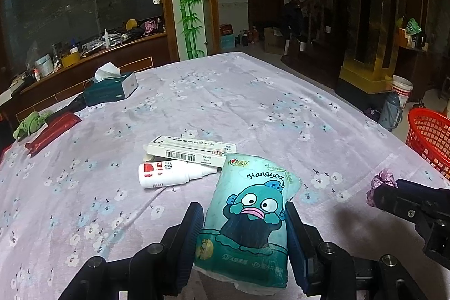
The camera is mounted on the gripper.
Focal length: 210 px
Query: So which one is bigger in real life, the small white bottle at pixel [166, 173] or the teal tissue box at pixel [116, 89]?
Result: teal tissue box
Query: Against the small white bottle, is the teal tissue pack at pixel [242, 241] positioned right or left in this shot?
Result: right
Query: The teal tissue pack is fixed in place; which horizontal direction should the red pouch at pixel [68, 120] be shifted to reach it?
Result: right
